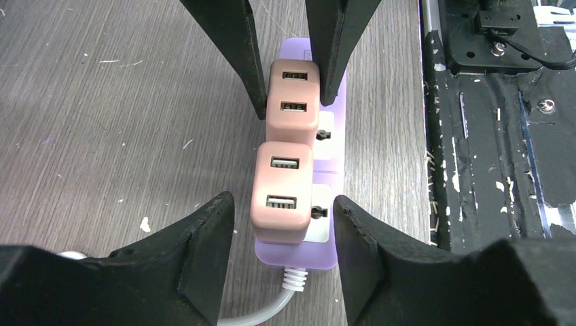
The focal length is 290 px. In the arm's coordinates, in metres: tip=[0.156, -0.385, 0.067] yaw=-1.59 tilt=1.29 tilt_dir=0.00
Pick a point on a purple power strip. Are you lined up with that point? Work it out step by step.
Purple power strip: at (310, 255)
Where the gripper would land if lowered straight down: (282, 200)
Gap right in the picture ≈ 0.013 m
Gap up in the picture ≈ -0.025 m
Picture right, in the arm's axes = (cos(yaw), sin(yaw)) = (cos(-1.59), sin(-1.59)) = (-0.019, -1.000)
Picture up, in the arm's axes = (-sin(yaw), cos(yaw)) = (1.000, -0.019)
Move = gap right · picture right + gap up · picture up = 0.013 · (-0.019, -1.000) + (-0.025) · (1.000, -0.019) = (-0.025, -0.013) m
New position = tip + move = (0.156, -0.385) + (-0.025, -0.013) = (0.131, -0.398) m
Length of the move = √((-0.025)² + (-0.013)²) = 0.028 m
Lined up (within 0.02 m)? 0.028 ≥ 0.02, so no
